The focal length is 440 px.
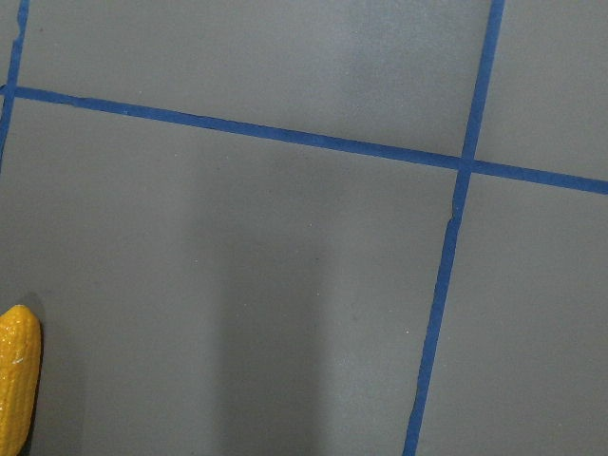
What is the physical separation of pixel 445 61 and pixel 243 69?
0.533 feet

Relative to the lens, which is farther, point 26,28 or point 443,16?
point 26,28

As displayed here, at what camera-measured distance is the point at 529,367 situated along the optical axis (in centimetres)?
34.2

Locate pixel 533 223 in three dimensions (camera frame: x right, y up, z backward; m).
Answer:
(0.177, 0.002, -0.341)

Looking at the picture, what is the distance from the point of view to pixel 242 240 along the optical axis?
367 millimetres

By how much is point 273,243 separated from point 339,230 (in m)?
0.056

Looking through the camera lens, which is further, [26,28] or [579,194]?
[26,28]

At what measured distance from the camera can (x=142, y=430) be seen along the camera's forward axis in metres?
0.379

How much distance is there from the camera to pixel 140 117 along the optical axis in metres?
0.376

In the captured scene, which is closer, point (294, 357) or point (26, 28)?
point (294, 357)

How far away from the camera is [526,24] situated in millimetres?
339

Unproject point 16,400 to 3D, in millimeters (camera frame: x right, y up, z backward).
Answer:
(-239, -144, -363)

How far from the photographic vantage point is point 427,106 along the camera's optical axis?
34.8 cm

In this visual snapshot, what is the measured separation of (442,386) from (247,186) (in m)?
0.225

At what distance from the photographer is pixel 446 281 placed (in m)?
0.348

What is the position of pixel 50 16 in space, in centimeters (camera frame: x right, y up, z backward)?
(-22.3, 18.5, -38.4)

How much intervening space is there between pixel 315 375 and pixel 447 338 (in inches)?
4.35

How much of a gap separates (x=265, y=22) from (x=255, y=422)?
0.333 meters

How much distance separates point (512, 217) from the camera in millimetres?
342

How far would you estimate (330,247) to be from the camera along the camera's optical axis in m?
0.359

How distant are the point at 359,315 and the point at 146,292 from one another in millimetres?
182
